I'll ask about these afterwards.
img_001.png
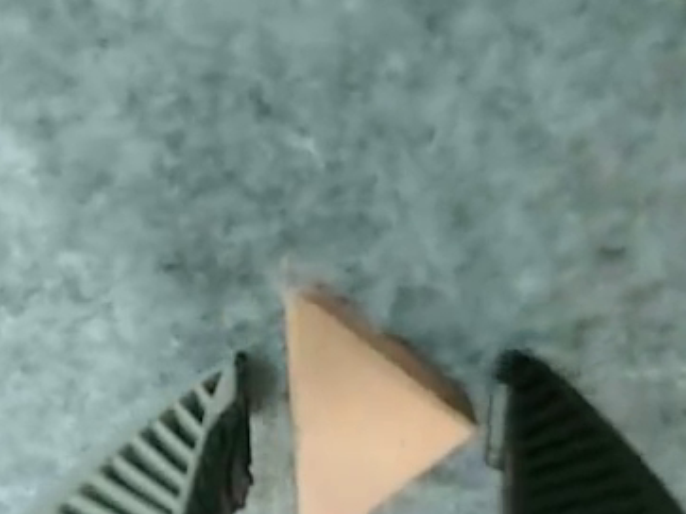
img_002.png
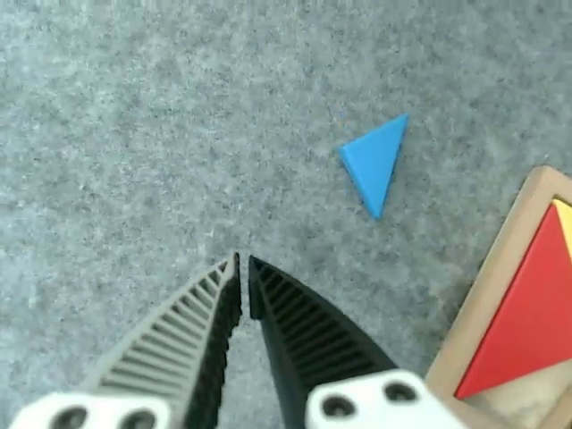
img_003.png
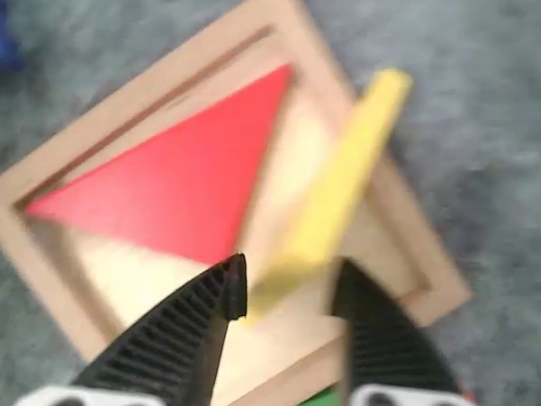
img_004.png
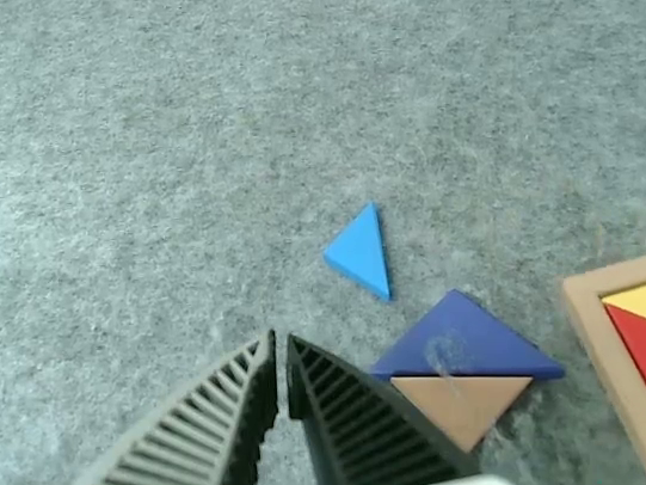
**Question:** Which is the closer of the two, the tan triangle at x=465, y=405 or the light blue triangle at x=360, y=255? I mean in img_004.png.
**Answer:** Looks like the tan triangle.

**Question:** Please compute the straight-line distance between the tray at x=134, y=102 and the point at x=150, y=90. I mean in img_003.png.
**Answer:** It's about 0.7 cm.

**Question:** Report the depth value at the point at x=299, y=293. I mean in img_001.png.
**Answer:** About 11.2 cm.

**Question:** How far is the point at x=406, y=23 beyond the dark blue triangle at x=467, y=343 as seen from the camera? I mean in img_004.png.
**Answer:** 11.9 cm, approximately.

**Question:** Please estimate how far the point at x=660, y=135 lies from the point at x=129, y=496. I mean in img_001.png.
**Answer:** I'd say 7.6 cm.

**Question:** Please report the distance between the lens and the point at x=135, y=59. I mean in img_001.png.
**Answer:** The camera is 9.8 cm from the point at x=135, y=59.

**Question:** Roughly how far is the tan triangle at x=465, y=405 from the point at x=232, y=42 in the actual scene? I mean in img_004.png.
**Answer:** They're about 24.8 cm apart.

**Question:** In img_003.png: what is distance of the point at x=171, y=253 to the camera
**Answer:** That's 13.4 cm.

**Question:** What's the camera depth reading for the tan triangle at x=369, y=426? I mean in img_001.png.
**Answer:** Looks like 11.8 cm.

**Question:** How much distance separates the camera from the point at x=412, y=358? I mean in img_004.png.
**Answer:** About 18.7 cm from the camera.

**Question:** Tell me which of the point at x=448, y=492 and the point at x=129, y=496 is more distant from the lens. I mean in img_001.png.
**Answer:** The point at x=448, y=492 is the farther one.

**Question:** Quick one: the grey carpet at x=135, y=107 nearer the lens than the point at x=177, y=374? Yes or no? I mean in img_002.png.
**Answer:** No

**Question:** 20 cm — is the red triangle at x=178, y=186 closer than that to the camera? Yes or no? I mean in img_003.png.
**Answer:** Yes

